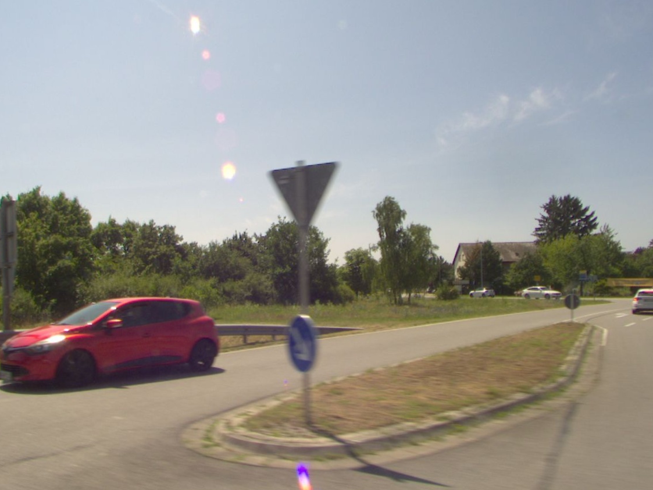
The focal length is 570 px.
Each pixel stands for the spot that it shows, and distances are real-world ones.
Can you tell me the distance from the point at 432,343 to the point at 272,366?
716 centimetres

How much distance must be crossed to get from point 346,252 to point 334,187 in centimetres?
6328

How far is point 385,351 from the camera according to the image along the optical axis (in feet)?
48.1

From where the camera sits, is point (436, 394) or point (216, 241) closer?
point (436, 394)

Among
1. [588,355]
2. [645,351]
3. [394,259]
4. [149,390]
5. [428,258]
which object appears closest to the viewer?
[149,390]

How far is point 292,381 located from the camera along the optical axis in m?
9.60

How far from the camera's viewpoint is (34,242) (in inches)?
1408

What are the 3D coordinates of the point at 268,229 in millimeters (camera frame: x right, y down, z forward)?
(-6728, -1725, 65636)

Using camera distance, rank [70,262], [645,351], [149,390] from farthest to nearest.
1. [70,262]
2. [645,351]
3. [149,390]

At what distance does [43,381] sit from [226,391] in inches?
113

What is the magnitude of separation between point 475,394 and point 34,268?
1393 inches

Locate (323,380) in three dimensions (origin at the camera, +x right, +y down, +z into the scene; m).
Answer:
(-0.06, 2.24, 9.79)

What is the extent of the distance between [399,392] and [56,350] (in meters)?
5.26

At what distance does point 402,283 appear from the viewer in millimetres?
53303

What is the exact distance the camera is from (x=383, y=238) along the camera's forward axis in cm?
5484

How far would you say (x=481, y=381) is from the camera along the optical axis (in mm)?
9175

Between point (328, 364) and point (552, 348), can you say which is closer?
point (328, 364)

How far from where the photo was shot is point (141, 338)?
961cm

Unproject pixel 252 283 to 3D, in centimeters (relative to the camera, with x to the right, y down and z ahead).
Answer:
(-717, 351, 5393)

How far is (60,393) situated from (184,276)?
1721 inches

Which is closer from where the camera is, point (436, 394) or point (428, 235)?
point (436, 394)

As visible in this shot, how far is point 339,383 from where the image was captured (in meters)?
8.86

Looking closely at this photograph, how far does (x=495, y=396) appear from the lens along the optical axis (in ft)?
26.1
